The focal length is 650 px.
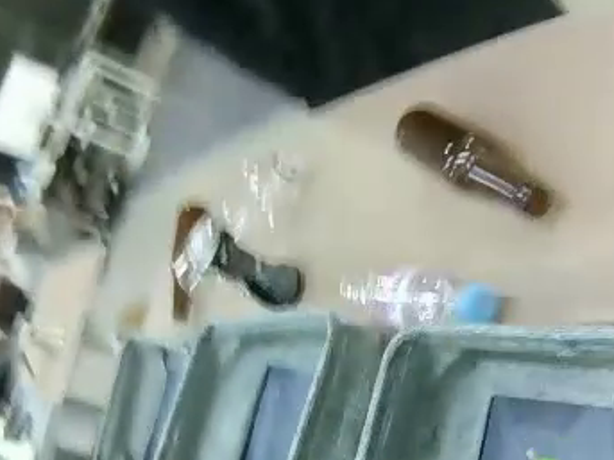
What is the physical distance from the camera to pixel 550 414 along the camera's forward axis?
0.400m

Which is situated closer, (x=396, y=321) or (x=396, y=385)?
(x=396, y=385)

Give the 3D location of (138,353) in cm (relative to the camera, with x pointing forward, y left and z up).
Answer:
(100.0, 27.1, -19.3)

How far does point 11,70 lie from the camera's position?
16.286ft

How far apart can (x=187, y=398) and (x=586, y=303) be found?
0.460 m

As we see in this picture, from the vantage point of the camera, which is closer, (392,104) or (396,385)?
(396,385)

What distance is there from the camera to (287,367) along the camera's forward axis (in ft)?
2.277

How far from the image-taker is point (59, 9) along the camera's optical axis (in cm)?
498.4

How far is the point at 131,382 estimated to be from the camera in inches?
38.96

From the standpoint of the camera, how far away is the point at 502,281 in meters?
0.500

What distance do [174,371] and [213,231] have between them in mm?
345

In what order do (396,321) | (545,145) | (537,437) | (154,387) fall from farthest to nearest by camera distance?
(154,387)
(396,321)
(545,145)
(537,437)

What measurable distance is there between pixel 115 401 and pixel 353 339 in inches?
23.89

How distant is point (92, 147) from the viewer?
17.806 feet

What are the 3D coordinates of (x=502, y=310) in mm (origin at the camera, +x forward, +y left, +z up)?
(487, -152, -61)

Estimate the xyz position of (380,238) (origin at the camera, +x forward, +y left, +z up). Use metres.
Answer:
(0.660, -0.075, -0.009)

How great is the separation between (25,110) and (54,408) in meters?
3.473

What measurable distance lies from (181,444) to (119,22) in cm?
518.5

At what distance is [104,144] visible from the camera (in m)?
5.463

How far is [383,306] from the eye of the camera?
615 mm

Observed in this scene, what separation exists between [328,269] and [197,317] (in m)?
0.325

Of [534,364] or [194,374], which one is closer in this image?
[534,364]

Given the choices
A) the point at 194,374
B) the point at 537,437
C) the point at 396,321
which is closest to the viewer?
the point at 537,437
